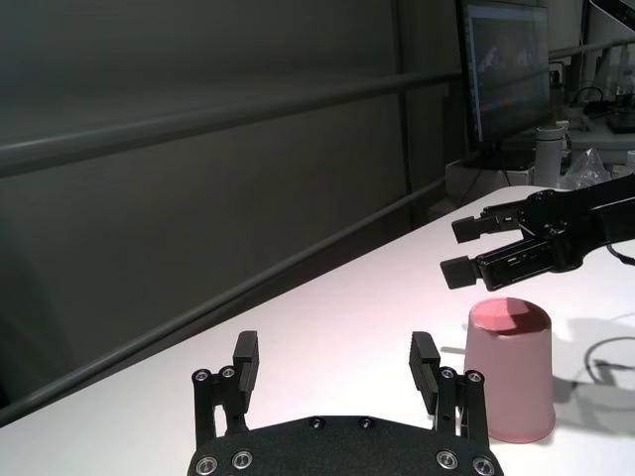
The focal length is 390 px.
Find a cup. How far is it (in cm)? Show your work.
Location: (511, 370)
Edge pixels: (505, 298), (512, 443)
Size in pixels = √((512 − 505)² + (443 − 298)²) = 145 px
True size ≈ 10.1 cm
Distance from the camera = focal length × true size / size in pixels = 390 × 10.1 / 145 = 27.2 cm
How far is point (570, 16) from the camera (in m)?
2.312
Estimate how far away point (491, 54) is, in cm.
102.1
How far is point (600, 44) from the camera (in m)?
2.444
